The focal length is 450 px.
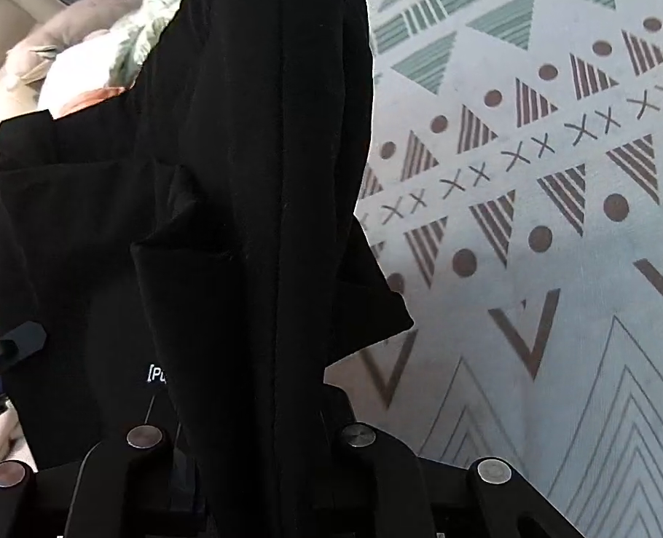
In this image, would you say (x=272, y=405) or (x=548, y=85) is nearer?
(x=272, y=405)

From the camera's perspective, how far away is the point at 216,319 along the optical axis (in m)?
0.075

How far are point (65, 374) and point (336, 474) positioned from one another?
0.625ft

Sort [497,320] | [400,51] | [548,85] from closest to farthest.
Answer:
[497,320], [548,85], [400,51]

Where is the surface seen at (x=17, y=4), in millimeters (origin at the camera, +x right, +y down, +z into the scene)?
(-1239, -1091, 1269)

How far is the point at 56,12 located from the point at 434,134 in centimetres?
185.5

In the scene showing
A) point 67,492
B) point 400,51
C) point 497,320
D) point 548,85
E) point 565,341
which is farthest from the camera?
point 400,51

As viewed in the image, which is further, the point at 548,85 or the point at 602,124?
the point at 548,85

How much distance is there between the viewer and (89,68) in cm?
103.6

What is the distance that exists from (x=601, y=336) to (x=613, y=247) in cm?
4.5

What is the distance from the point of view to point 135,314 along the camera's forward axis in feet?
0.700

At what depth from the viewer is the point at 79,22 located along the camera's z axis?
120.0 centimetres

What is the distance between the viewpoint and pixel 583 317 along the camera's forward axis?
0.190 meters

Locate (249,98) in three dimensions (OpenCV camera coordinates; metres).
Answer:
(-0.014, -0.029, 0.073)

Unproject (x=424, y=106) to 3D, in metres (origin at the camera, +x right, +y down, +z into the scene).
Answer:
(0.075, -0.123, 0.328)

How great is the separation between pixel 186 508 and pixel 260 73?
76 mm

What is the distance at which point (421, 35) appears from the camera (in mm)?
372

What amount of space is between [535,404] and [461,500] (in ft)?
0.465

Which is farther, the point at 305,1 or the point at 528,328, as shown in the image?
the point at 528,328

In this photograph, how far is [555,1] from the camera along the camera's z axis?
0.279 meters

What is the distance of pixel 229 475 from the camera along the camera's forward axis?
0.074m

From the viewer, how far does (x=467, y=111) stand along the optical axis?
0.979 ft

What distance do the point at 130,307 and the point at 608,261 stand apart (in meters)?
0.242
